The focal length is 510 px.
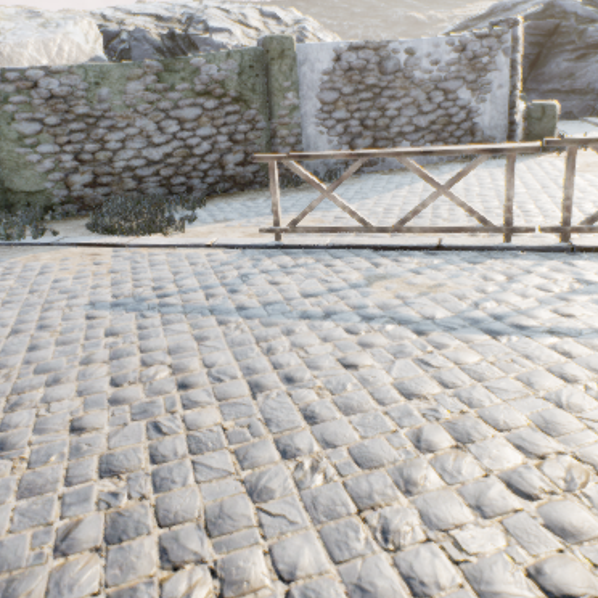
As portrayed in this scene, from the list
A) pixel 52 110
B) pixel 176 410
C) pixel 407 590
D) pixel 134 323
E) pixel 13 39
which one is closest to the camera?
pixel 407 590

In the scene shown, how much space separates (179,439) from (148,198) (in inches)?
320

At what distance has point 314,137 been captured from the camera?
37.9 ft

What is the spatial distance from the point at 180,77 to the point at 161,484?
9.31 meters

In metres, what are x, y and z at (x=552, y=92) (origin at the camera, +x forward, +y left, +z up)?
(20.41, -9.90, 8.24)

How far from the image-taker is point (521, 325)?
4483 millimetres

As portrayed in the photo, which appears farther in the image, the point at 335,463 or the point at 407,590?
the point at 335,463

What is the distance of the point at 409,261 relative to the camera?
617 cm

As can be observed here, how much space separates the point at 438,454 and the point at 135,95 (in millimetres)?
9508

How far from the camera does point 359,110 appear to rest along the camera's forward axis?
11.7 metres

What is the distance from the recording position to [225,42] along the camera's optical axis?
12.7m

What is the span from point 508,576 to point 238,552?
1176 millimetres

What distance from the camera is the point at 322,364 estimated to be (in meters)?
4.09

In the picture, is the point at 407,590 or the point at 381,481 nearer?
the point at 407,590

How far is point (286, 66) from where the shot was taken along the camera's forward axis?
10651mm

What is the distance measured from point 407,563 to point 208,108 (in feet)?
32.7

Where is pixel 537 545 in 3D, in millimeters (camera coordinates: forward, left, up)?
(2510, -1049, -1079)

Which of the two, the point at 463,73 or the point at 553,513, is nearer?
the point at 553,513

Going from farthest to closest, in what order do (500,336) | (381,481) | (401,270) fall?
(401,270), (500,336), (381,481)

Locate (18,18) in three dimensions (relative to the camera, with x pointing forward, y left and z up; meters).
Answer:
(12.84, 7.70, 7.71)

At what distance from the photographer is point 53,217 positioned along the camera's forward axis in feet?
32.6

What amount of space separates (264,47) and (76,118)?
13.7 ft

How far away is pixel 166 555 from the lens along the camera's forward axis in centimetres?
253
